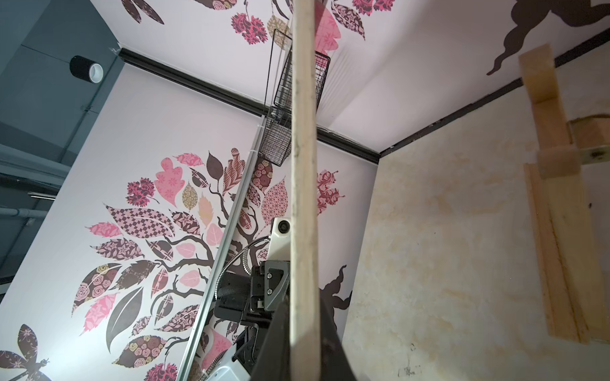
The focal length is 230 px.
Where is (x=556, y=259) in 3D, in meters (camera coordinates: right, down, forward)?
(0.279, 0.071, 0.256)

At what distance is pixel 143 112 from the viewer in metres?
0.73

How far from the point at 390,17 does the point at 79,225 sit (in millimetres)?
942

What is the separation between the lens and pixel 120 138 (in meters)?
0.70

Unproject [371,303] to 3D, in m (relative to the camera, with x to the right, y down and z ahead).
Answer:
(0.185, 0.296, 0.643)

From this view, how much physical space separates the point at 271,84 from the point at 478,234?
61.5 centimetres

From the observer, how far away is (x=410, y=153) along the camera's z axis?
2.205 feet

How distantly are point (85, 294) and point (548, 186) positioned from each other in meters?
0.95

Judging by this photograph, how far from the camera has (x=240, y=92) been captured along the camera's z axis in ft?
2.50

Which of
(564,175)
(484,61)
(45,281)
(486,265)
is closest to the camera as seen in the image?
(564,175)

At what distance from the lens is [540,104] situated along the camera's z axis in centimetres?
15.4

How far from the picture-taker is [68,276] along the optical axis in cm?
63.4

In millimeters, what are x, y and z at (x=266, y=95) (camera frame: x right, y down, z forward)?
(-123, -280, 704)

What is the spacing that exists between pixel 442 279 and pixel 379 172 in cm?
43.8

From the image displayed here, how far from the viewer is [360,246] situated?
2.813 ft

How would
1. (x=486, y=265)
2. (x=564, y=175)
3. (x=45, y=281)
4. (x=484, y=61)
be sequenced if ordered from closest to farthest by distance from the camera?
(x=564, y=175) < (x=486, y=265) < (x=484, y=61) < (x=45, y=281)

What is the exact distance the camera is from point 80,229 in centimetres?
65.3

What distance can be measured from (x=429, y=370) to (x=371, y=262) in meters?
0.30

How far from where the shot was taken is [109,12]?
60.4 cm

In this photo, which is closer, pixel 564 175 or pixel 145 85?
pixel 564 175

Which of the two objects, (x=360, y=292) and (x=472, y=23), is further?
(x=360, y=292)

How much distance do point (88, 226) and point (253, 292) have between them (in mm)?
635

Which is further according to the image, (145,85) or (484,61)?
(145,85)
